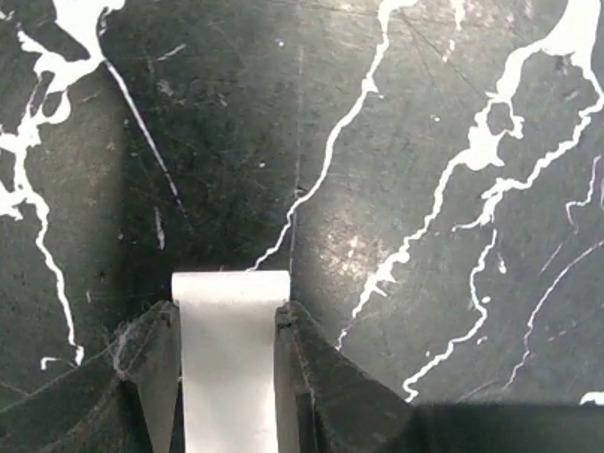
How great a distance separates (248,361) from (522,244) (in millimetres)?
69

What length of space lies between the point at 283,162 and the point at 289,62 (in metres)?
0.021

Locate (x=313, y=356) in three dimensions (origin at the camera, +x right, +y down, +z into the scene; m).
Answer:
(0.002, 0.021, 0.106)

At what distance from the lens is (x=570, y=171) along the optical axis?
14.9 cm

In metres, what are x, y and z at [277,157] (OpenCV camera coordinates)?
(-0.006, -0.015, 0.140)

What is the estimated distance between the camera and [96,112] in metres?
0.132

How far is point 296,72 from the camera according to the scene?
0.134 metres

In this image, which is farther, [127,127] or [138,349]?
[127,127]

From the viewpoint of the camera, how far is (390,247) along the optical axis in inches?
5.92

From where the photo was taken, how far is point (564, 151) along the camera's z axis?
0.147 m

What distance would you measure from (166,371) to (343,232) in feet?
0.167

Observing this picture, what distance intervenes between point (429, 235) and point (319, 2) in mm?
57

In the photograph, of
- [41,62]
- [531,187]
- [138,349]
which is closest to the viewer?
[138,349]

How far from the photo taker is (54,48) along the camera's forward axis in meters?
0.127

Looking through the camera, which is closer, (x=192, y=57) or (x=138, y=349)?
(x=138, y=349)

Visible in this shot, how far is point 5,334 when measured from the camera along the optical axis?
0.483 feet

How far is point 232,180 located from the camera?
5.54 inches

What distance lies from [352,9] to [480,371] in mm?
93

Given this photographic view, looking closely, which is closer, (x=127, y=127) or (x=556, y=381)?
(x=127, y=127)

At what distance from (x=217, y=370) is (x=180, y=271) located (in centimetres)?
2.6

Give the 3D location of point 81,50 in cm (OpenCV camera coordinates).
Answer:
(-4.4, -3.5, 12.8)

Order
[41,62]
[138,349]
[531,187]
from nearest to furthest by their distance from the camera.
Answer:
[138,349] → [41,62] → [531,187]

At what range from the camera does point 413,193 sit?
147 millimetres
